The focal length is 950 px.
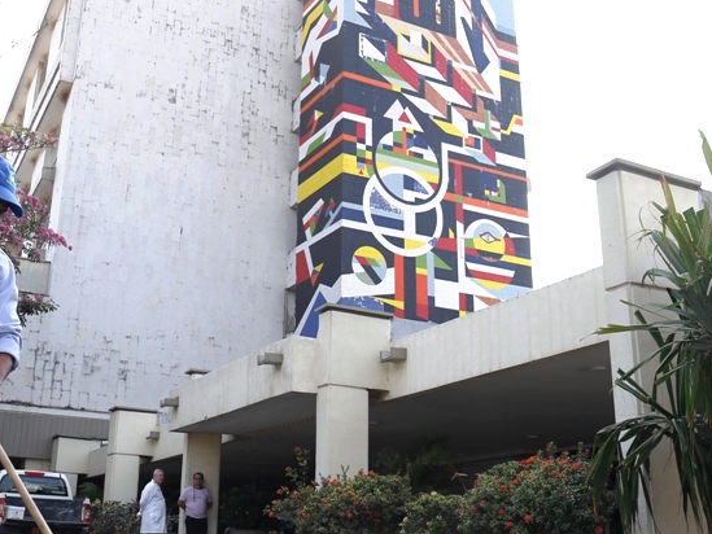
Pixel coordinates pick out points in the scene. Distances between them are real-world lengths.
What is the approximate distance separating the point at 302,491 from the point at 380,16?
23820 millimetres

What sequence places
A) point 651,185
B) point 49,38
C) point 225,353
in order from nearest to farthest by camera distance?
1. point 651,185
2. point 225,353
3. point 49,38

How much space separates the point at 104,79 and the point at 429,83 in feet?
37.6

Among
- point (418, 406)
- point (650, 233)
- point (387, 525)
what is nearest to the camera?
point (650, 233)

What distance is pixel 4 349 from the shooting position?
11.3 feet

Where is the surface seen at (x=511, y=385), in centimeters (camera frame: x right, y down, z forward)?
(222, 169, 1365)

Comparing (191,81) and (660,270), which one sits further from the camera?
(191,81)

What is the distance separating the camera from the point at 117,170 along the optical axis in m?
31.0

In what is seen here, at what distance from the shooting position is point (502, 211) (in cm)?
3472

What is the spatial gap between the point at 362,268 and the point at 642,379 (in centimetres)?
2144

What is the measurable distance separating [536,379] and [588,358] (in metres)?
1.57

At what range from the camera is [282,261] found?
3361 centimetres

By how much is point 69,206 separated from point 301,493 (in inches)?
744

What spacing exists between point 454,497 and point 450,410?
16.3 feet

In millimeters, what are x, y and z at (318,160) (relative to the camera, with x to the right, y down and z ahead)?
(-1299, -3698, 32676)

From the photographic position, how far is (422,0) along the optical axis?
1381 inches

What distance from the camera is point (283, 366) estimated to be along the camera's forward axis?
15.0 m

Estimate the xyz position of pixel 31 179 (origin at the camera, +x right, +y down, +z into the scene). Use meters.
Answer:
(-12.35, -3.34, 35.83)

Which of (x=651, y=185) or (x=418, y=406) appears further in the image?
(x=418, y=406)

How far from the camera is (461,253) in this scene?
33.3 m

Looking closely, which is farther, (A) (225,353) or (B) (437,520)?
(A) (225,353)

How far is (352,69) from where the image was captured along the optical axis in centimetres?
3244

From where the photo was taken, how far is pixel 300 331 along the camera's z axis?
30.8 metres
